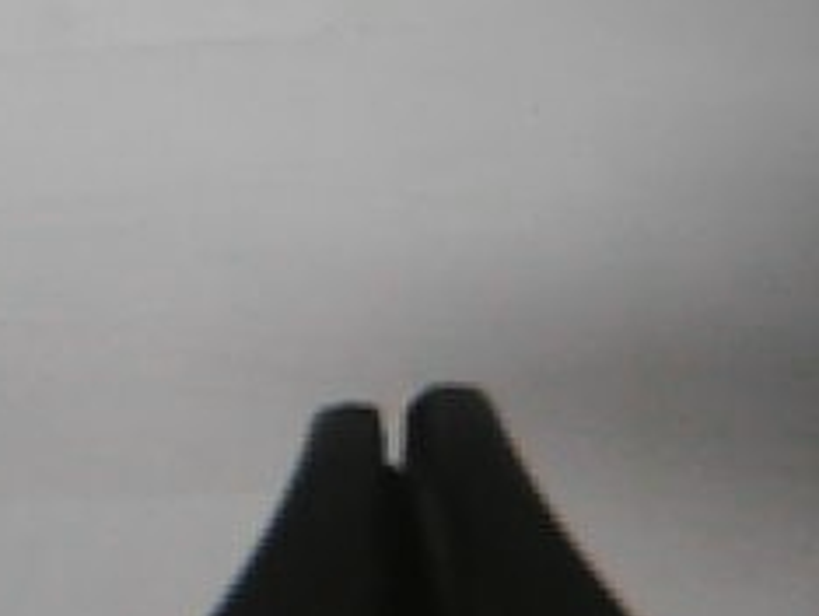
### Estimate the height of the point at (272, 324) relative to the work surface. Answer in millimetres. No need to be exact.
0 mm

